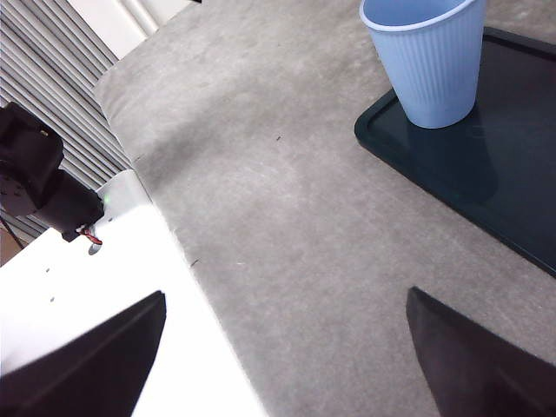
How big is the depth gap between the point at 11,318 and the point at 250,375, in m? ~0.16 metres
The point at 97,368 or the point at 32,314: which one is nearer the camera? the point at 97,368
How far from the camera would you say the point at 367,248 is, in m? ~0.30 metres
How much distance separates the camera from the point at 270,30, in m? ~0.56 metres
